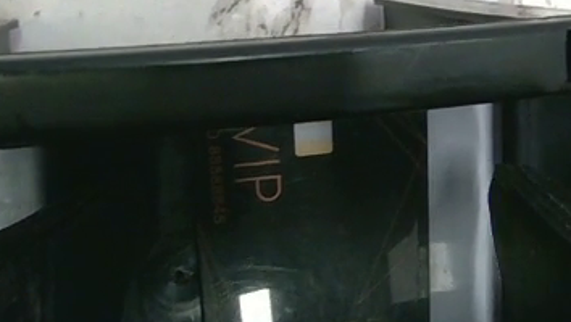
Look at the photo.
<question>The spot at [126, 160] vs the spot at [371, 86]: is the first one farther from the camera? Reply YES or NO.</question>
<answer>YES</answer>
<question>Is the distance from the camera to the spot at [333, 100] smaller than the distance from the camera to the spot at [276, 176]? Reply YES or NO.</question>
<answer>YES</answer>
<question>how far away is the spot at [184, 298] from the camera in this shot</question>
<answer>16.9 cm</answer>
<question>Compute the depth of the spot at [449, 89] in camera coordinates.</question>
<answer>8.5 cm</answer>
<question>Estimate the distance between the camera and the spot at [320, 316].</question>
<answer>17.7 cm</answer>
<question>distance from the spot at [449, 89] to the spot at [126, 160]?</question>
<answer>9.2 cm</answer>
